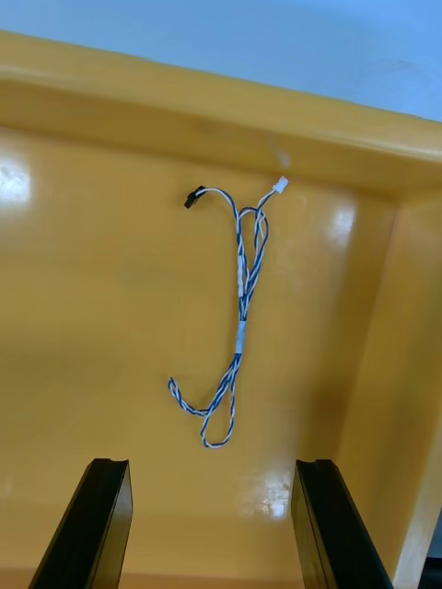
Q1. Checking: how far is the point at (x=394, y=556) from my camera right now? (Unit: centimetres)
A1. Looks like 18.4 cm.

Q2. depth of the point at (x=113, y=337)
(Unit: centimetres)
A2. Approximately 20.7 cm.

Q3. The point at (x=260, y=375) — depth? (Unit: centimetres)
A3. 21.9 cm or so.

Q4. Ranking the point at (x=389, y=120) and the point at (x=87, y=14) by distance from the camera, which comes out farther?
A4. The point at (x=87, y=14), by depth.

Q5. depth of the point at (x=399, y=224)
(Unit: centimetres)
A5. I'd say 20.6 cm.

Q6. How far would I have to move to get from the point at (x=389, y=120) to the point at (x=256, y=369) in a straight line? (Unit: centimetres)
A6. Estimated: 14.4 cm.

Q7. From this vantage point, how far off is the point at (x=256, y=369)? (Unit: centimetres)
A7. Roughly 21.8 cm from the viewpoint.

